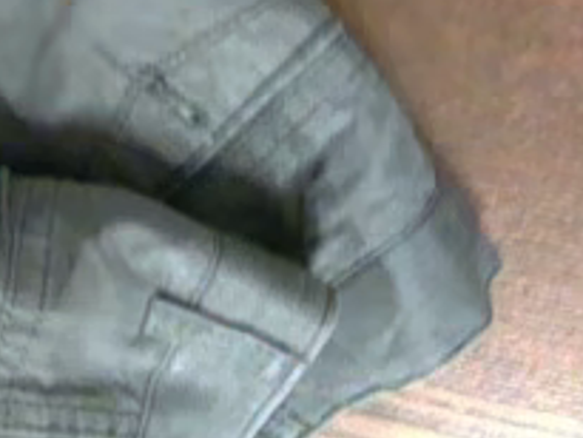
greater camera distance (the surface at [291, 132], the surface at [95, 314]) ... the surface at [291, 132]
camera range to the surface at [100, 325] ... 9.4 inches
depth to the surface at [470, 189] ... 12.8 inches
farther from camera (the surface at [180, 356] vs the surface at [467, 206]) ... the surface at [467, 206]
depth at the surface at [115, 24] ... 10.3 inches
the surface at [470, 189] → the surface at [115, 24] length ... 5.2 inches
